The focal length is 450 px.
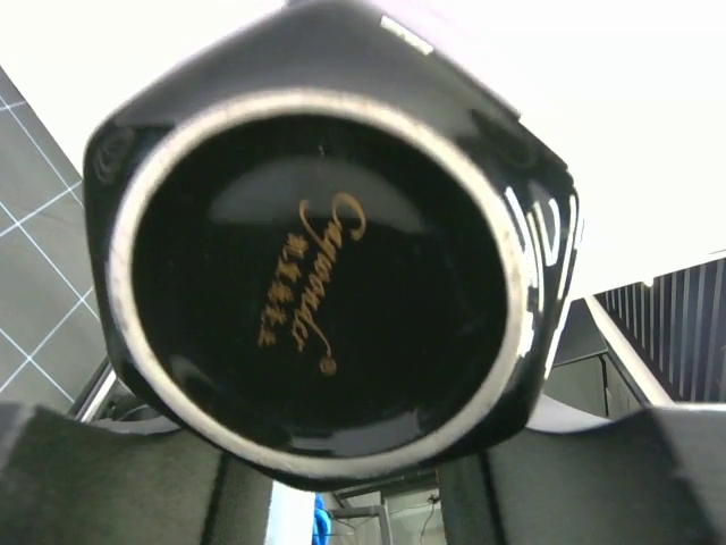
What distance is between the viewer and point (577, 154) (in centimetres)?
68.0

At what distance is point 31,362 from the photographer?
17.76 inches

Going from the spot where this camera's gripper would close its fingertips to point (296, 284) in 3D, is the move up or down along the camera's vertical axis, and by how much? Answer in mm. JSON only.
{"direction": "up", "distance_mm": 17}

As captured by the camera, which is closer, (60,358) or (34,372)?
(34,372)

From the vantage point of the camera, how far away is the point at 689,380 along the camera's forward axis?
3.599 metres

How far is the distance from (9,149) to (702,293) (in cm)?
407.5

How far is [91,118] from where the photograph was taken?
0.602 meters

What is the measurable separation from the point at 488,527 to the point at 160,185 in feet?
0.218

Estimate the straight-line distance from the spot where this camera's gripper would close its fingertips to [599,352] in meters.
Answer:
0.876

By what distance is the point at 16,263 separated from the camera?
469 mm

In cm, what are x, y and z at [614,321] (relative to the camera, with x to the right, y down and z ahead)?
(272.3, 51.0, 481.1)

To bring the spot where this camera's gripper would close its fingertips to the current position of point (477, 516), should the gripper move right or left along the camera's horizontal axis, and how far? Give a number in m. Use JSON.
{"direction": "right", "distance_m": 0.021}

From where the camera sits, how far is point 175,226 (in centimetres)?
5.0

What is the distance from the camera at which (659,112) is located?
2.137 ft

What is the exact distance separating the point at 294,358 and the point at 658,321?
4.734 m

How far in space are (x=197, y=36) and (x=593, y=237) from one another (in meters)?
0.683

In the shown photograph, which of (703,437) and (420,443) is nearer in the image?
(703,437)

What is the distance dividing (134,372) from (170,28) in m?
0.636

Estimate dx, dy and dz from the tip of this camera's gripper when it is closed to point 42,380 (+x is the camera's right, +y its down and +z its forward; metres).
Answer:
(-0.331, 0.092, 0.308)

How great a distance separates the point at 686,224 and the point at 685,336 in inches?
139.22

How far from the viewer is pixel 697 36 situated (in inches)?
23.44

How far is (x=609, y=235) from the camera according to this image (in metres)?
0.762

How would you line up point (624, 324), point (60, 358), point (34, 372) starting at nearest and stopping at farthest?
point (34, 372)
point (60, 358)
point (624, 324)

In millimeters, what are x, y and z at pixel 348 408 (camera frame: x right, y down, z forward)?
(-2, 17, 58)

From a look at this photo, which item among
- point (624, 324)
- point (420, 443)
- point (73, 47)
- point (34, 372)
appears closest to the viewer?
point (420, 443)

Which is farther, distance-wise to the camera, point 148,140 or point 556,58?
point 556,58

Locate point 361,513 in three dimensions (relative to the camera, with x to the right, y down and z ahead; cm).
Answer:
(-0.9, 75.2, 139.4)
